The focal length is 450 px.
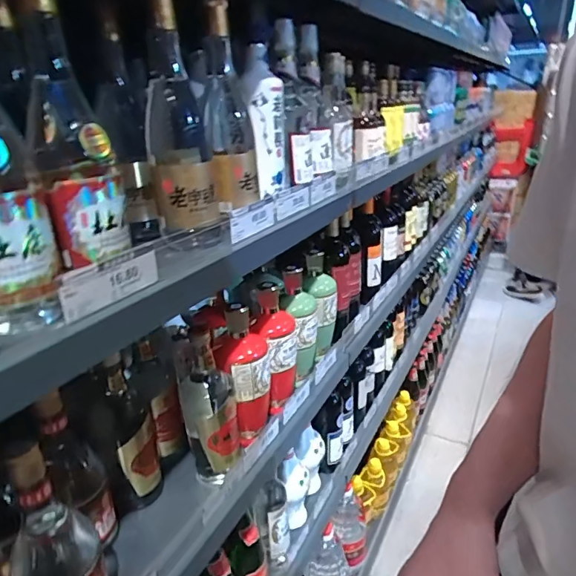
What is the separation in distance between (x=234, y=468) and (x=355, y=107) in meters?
0.788

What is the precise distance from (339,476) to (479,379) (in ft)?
5.333

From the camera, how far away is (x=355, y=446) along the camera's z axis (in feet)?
3.780

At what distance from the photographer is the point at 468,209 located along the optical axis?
239.0 cm

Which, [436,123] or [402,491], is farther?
[402,491]

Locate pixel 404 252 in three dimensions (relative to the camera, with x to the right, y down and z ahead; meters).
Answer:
(0.338, -0.104, 1.309)

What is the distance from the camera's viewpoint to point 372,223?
42.81 inches

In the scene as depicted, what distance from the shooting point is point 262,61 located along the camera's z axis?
1.982 feet

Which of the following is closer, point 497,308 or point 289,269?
point 289,269

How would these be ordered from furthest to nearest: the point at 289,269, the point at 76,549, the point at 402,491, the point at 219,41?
the point at 402,491, the point at 289,269, the point at 219,41, the point at 76,549

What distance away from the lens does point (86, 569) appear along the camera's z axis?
43.7cm

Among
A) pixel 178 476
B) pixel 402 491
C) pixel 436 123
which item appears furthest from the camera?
pixel 402 491

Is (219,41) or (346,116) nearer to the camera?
(219,41)

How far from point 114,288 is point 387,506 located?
1.283m

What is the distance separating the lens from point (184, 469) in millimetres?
672

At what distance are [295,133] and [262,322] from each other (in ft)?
0.962

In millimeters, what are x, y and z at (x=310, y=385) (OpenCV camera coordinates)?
(41, 179, 830)

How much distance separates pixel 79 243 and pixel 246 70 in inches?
13.62

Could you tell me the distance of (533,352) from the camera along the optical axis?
45.5 centimetres

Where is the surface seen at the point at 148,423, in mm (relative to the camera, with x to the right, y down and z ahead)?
(-180, 175, 586)

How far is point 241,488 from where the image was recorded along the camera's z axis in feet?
2.123

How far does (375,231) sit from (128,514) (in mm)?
804

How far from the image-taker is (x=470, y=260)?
2565 millimetres
